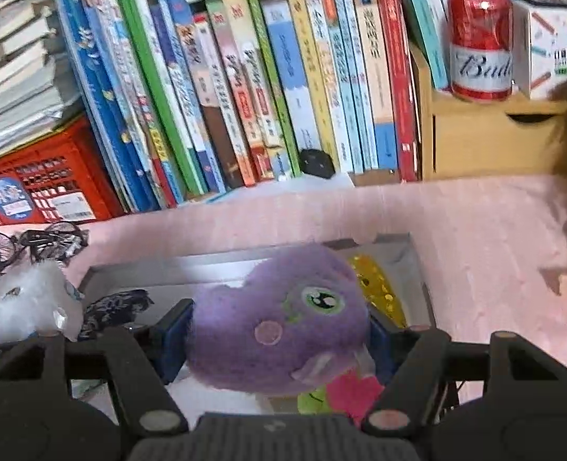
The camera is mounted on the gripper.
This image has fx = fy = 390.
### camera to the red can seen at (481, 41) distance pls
29.4 centimeters

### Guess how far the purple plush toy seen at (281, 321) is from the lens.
11.5 centimeters

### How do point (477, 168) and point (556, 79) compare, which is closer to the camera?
point (556, 79)

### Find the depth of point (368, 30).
34.8 centimeters

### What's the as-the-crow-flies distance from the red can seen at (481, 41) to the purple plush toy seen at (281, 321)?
32.1 centimeters

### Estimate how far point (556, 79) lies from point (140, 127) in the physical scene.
45.3 centimeters

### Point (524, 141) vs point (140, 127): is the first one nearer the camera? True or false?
true

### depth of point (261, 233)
39.8 centimeters

